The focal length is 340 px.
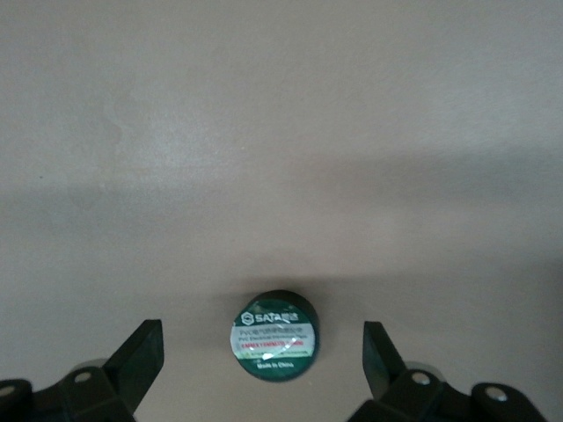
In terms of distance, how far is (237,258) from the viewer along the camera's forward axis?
0.212 m

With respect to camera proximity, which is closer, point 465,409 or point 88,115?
point 465,409

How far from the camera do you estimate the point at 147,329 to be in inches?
5.45

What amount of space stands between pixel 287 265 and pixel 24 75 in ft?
0.646

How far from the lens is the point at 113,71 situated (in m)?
0.200

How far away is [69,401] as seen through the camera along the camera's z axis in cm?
9.3

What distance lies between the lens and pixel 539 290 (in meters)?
0.198

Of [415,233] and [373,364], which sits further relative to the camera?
[415,233]

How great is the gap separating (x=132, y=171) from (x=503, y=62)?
8.65 inches

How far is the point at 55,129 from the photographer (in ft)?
0.684

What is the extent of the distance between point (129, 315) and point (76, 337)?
0.043 meters

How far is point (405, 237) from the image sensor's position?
201 millimetres

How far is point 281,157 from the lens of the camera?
7.85 inches

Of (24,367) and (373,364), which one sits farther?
(24,367)

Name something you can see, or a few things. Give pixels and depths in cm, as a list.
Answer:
- black round green-labelled disc [275,335]: 19.8 cm

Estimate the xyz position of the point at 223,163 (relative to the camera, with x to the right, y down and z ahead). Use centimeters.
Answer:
(-3.6, -3.0, 20.3)

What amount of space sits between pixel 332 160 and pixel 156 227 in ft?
0.380

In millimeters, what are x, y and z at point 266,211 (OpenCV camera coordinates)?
(-11, -2, 205)
